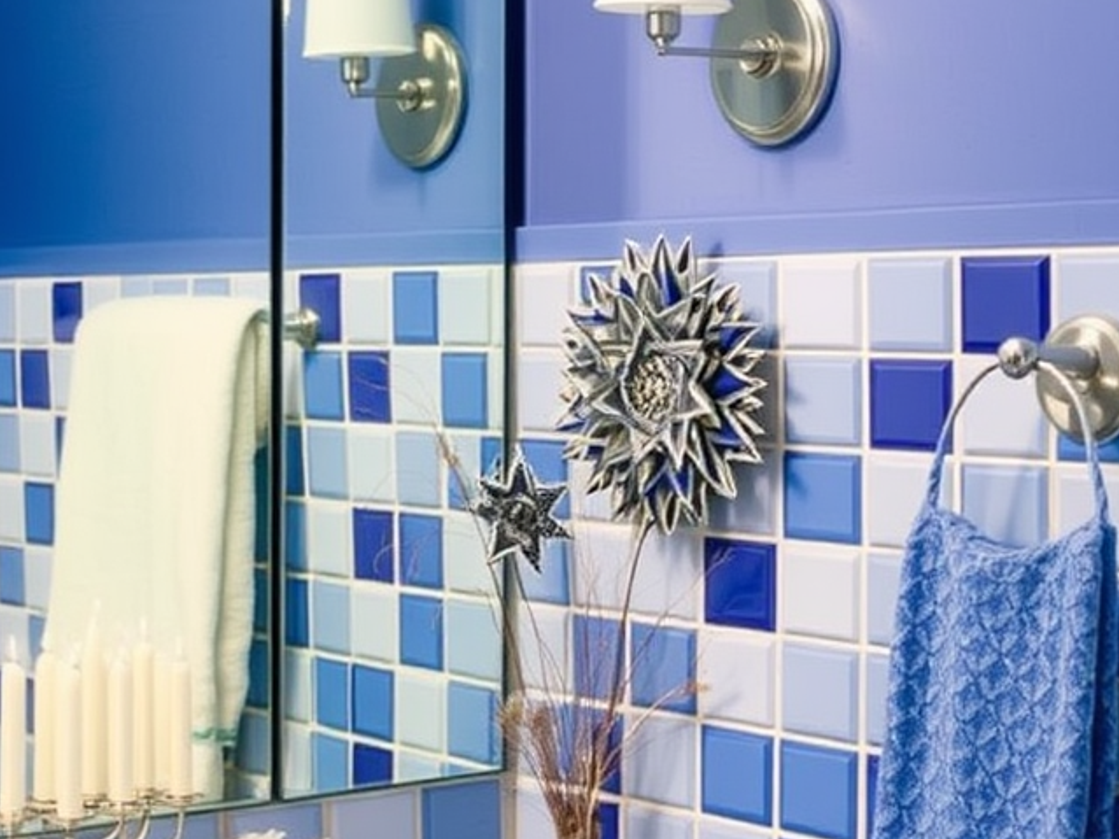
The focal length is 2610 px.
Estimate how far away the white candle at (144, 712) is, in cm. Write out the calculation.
Edges: (143, 645), (142, 798)
Physical size ~ 10.9 cm
Apparent size = sqrt((143 - 142)**2 + (798 - 645)**2) = 153 px
Distance from the camera = focal length * physical size / apparent size = 2610 * 10.9 / 153 = 185.9 cm
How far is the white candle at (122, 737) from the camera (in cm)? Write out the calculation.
Edges: (121, 649), (120, 806)
Physical size ~ 11.0 cm
Apparent size = sqrt((121 - 120)**2 + (806 - 649)**2) = 157 px
Distance from the camera = focal length * physical size / apparent size = 2610 * 11.0 / 157 = 182.9 cm
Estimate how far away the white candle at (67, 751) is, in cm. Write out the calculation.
Edges: (66, 658), (69, 823)
Physical size ~ 11.3 cm
Apparent size = sqrt((69 - 66)**2 + (823 - 658)**2) = 165 px
Distance from the camera = focal length * physical size / apparent size = 2610 * 11.3 / 165 = 178.7 cm
